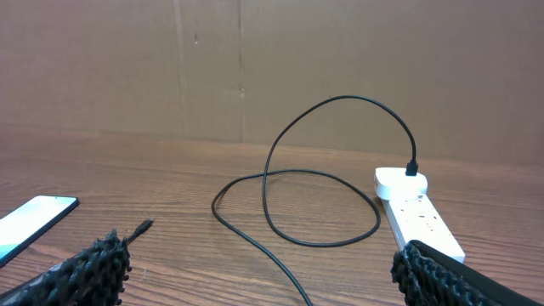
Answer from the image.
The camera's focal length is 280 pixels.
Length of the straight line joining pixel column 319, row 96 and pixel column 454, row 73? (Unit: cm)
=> 26.0 cm
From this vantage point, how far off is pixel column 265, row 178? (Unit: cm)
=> 49.1 cm
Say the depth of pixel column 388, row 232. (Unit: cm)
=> 37.3 cm
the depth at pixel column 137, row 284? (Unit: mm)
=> 299 mm
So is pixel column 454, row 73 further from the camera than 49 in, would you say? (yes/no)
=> no
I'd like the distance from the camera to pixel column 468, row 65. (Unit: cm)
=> 51.9 cm
